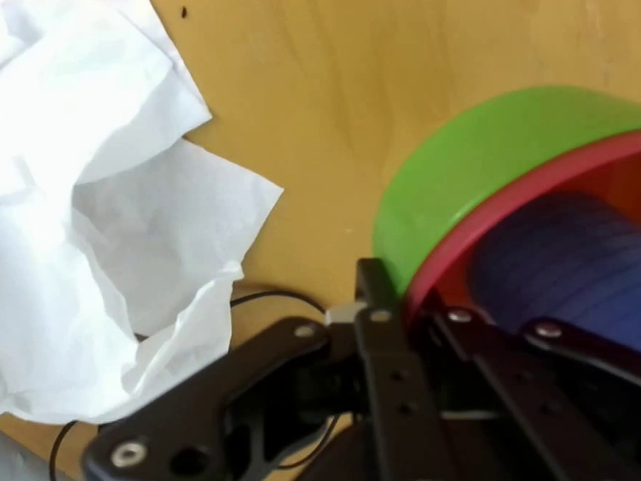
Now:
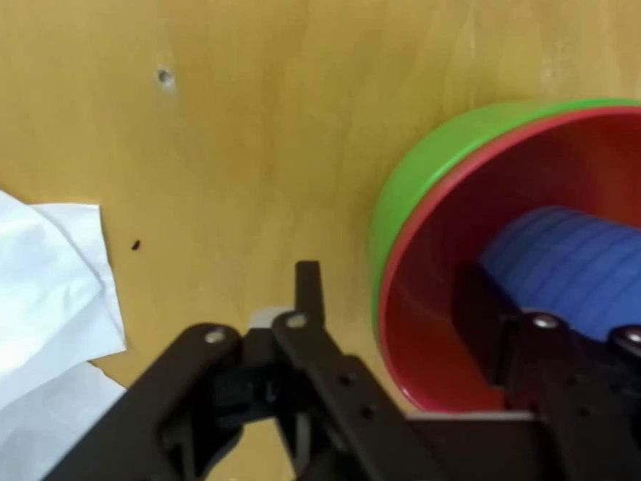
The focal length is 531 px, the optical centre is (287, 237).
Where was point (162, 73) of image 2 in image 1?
out of view
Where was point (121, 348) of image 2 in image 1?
[208, 116]
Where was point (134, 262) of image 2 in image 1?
[188, 30]
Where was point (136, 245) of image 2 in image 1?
[184, 13]
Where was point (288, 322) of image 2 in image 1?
on the gripper
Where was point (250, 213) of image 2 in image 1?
out of view
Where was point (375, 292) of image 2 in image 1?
moved
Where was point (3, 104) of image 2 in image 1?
out of view
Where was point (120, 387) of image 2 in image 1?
[222, 159]
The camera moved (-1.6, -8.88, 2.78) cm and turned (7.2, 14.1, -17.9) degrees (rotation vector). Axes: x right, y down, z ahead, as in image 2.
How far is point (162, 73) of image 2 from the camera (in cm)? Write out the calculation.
Same point in image 1: out of view, so can't triangulate
Depth by eye ≈ 17.0 cm
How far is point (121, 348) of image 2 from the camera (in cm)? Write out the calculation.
Same point in image 1: (208, 116)
Lens distortion: small
Without the rotation = (208, 116) rotated by (-7.2, -14.1, 17.9) degrees = (106, 139)
Shift in y = 139 - 348 = -209 px
Pixels from centre = 139 - 237 = -98 px
Depth = (focal length × move down - pixels from centre × move ahead) / shift = (531 × (-8.88) - (-98) × 2.78) / (-209) = (-4715.28 - (-272.44)) / (-209) = -4442.84 / (-209) = 21.3 cm
